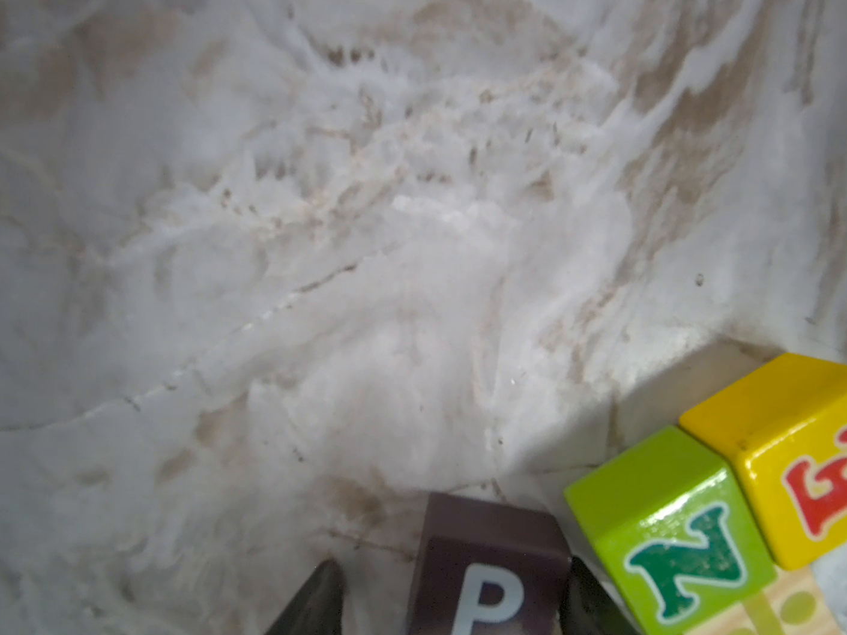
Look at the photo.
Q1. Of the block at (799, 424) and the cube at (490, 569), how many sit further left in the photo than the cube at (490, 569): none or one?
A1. none

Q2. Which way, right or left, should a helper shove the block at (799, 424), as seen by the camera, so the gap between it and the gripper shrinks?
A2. left

